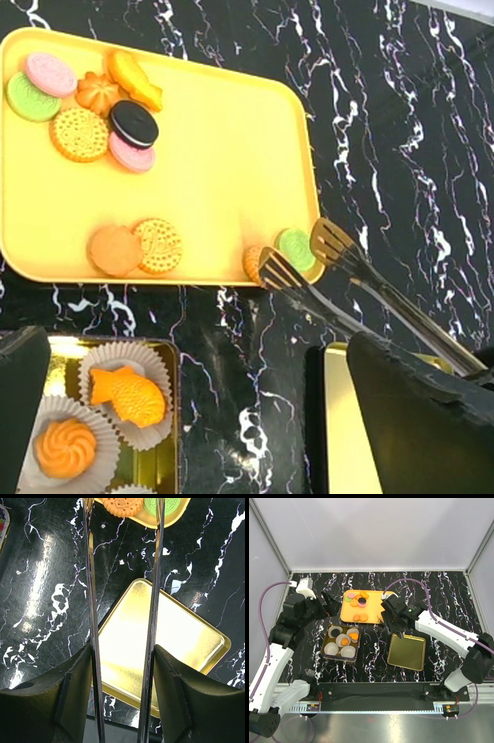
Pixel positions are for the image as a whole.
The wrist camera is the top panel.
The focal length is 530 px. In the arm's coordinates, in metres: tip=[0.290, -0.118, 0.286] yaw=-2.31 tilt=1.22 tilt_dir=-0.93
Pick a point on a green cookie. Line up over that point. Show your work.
Green cookie: at (296, 247)
Where the gripper would land: (31, 403)
Error right in the picture ≈ 0.233 m
Error up in the picture ≈ 0.157 m
Picture right, in the arm's axes = (cos(yaw), sin(yaw)) = (cos(-2.31), sin(-2.31)) = (-0.674, -0.739)
Picture up, in the arm's axes = (-sin(yaw), cos(yaw)) = (0.739, -0.674)
Move = error right × picture right + error up × picture up = 0.233 × (-0.674, -0.739) + 0.157 × (0.739, -0.674) = (-0.041, -0.278) m
New position = tip + move = (0.290, -0.118) + (-0.041, -0.278) = (0.249, -0.396) m
Length of the move = √((-0.041)² + (-0.278)²) = 0.281 m
Lined up to begin with (within 0.02 m)? 0.281 ≥ 0.02, so no
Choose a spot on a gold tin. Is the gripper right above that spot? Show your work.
Gold tin: at (156, 485)
Where the gripper would land: (31, 403)
Error right in the picture ≈ 0.089 m
Error up in the picture ≈ -0.056 m
Picture right, in the arm's axes = (cos(yaw), sin(yaw)) = (cos(-2.31), sin(-2.31)) = (-0.674, -0.739)
Picture up, in the arm's axes = (-sin(yaw), cos(yaw)) = (0.739, -0.674)
Move = error right × picture right + error up × picture up = 0.089 × (-0.674, -0.739) + (-0.056) × (0.739, -0.674) = (-0.101, -0.028) m
New position = tip + move = (0.290, -0.118) + (-0.101, -0.028) = (0.189, -0.146) m
Length of the move = √((-0.101)² + (-0.028)²) = 0.105 m
Lined up (within 0.02 m)? 0.105 ≥ 0.02, so no
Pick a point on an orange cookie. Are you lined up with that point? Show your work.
Orange cookie: at (253, 261)
Where the gripper would land: (31, 403)
Error right in the picture ≈ 0.180 m
Error up in the picture ≈ 0.133 m
Picture right, in the arm's axes = (cos(yaw), sin(yaw)) = (cos(-2.31), sin(-2.31)) = (-0.674, -0.739)
Picture up, in the arm's axes = (-sin(yaw), cos(yaw)) = (0.739, -0.674)
Move = error right × picture right + error up × picture up = 0.180 × (-0.674, -0.739) + 0.133 × (0.739, -0.674) = (-0.023, -0.223) m
New position = tip + move = (0.290, -0.118) + (-0.023, -0.223) = (0.267, -0.341) m
Length of the move = √((-0.023)² + (-0.223)²) = 0.224 m
Lined up (within 0.02 m)? 0.224 ≥ 0.02, so no
